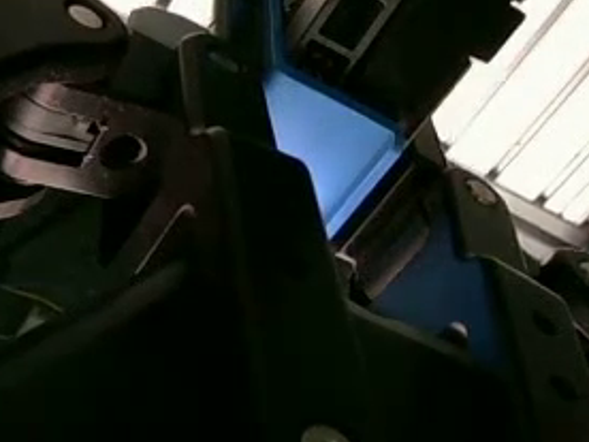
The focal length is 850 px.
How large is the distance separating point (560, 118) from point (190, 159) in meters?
0.47

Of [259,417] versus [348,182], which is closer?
[259,417]

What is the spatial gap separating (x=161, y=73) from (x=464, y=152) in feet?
1.47

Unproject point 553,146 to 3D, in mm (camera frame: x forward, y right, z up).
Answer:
(546, 164, 48)

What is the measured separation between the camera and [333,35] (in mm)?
129

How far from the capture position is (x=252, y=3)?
0.467ft

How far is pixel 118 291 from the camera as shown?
3.31 inches

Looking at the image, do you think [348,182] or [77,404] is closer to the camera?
[77,404]

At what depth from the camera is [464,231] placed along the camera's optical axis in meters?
0.12

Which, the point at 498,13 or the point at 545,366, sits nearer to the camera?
the point at 545,366

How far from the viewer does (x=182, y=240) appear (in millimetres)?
94

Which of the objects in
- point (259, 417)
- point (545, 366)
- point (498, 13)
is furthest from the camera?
point (498, 13)

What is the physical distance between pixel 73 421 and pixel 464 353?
4.6 cm

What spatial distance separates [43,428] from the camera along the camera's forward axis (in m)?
0.07

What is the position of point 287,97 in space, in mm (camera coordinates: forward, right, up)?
(128, -1, 19)

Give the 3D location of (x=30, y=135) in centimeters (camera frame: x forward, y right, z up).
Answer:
(10.4, -3.3, 1.1)

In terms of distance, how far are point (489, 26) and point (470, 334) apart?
48mm

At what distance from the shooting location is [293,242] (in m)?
0.09

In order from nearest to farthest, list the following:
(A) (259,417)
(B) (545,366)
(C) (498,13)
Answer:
(A) (259,417)
(B) (545,366)
(C) (498,13)

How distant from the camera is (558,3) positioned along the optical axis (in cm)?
48.6

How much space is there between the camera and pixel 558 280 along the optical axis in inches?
5.06
